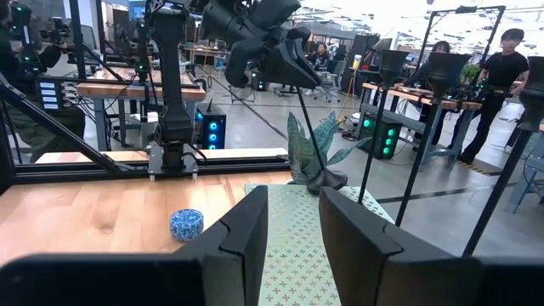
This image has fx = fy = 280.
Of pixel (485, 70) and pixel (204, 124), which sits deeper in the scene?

pixel (485, 70)

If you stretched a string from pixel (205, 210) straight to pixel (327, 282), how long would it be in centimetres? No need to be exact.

39

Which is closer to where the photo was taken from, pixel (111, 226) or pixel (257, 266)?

pixel (257, 266)

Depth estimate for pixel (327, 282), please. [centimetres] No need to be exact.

28

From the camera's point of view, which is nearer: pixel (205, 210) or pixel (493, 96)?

pixel (205, 210)

